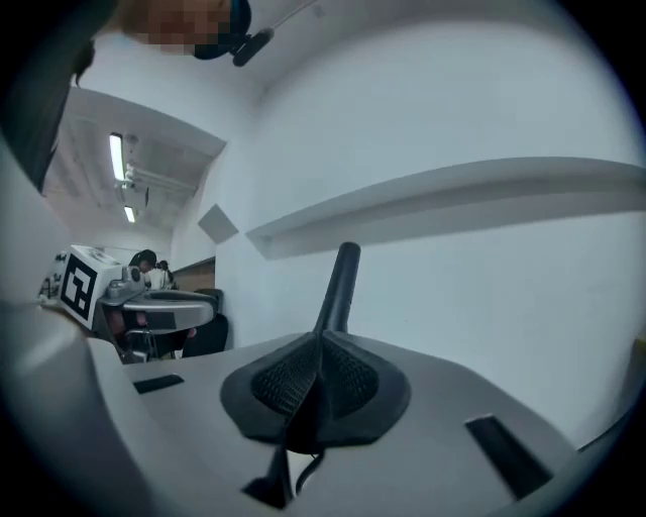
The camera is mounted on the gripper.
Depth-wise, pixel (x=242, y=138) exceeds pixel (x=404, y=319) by 36.3 cm.
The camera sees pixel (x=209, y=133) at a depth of 72.2 cm.
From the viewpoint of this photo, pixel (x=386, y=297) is 53.0 cm away.
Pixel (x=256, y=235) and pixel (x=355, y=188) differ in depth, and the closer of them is pixel (x=355, y=188).
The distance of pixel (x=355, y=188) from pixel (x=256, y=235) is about 66.0 cm.
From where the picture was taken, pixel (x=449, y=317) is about 39.9 cm away.
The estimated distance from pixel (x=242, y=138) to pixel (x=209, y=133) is 23.9 cm.
